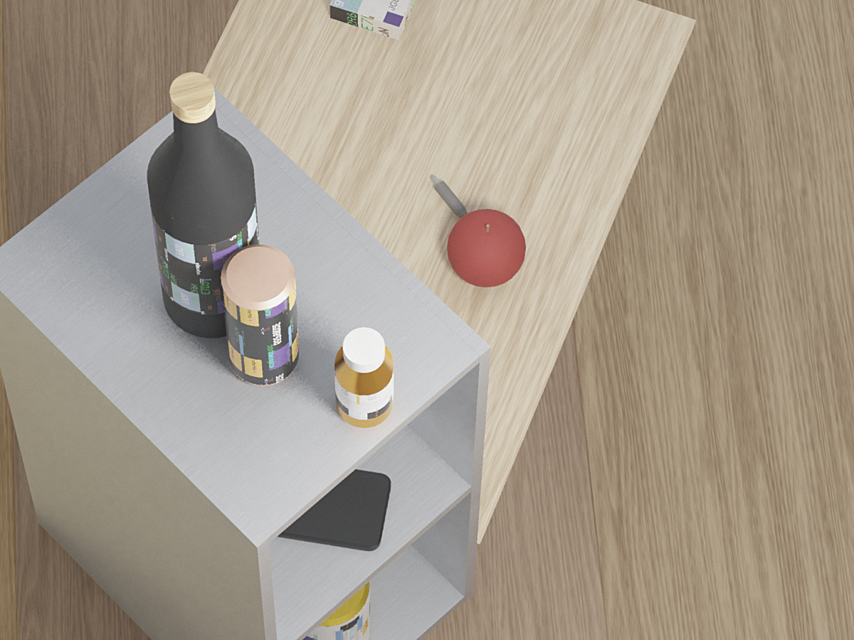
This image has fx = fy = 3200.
In this picture, how far from the camera is the bottle at (199, 207)? Give it in m. Number only. Answer: 2.24
is the spot at pixel (299, 209) further away than 6 meters from cam Answer: no
Find the depth of the can at (260, 314). Give it in m. Number only. Answer: 2.29
nearer the camera? the spot at pixel (658, 135) or the plug at (449, 197) Answer: plug at (449, 197)
Would you say the spot at pixel (452, 595) lies more than 4 meters from where the camera is? Answer: no
